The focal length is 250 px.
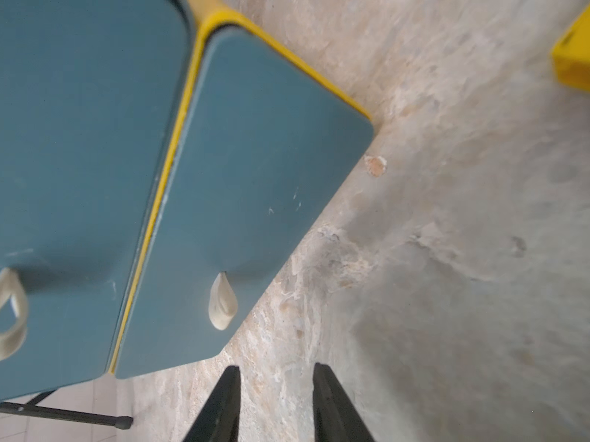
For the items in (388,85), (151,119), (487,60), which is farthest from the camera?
(388,85)

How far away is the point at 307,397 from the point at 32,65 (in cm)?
15.1

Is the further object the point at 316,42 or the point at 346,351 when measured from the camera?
the point at 316,42

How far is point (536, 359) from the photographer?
0.07 metres

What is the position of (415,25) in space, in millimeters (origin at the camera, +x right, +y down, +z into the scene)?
(47, -71, 105)

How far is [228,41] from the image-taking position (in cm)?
6.2

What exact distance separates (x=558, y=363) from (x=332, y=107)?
9.1cm

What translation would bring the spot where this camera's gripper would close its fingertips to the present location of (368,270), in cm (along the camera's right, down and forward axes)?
(3.8, -3.5, 1.5)

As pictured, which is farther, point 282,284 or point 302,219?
point 282,284

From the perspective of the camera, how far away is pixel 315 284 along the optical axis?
12.8cm

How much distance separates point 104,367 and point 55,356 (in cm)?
3.2

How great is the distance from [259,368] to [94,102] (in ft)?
0.51

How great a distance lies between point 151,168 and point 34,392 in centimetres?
14.5

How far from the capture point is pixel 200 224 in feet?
0.31

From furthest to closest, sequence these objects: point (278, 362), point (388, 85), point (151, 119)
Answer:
point (278, 362) > point (388, 85) > point (151, 119)

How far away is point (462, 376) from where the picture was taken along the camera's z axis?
80mm

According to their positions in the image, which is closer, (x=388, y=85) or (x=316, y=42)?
(x=388, y=85)

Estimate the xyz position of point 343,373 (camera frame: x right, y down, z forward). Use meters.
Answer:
(0.021, 0.065, 0.112)

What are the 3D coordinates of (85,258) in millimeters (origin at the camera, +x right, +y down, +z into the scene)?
(-74, 12, 82)

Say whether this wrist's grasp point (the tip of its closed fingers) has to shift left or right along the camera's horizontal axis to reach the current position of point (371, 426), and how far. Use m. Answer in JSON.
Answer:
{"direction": "right", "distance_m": 0.037}

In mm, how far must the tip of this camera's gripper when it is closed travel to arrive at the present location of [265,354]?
67

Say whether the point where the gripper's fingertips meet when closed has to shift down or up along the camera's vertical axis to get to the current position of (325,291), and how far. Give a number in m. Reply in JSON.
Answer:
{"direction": "up", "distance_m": 0.022}

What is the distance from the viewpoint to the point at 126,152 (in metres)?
0.07

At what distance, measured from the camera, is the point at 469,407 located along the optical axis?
7.8 centimetres

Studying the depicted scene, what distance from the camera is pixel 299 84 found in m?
0.08

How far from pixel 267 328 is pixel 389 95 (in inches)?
5.29

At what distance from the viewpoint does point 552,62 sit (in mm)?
75
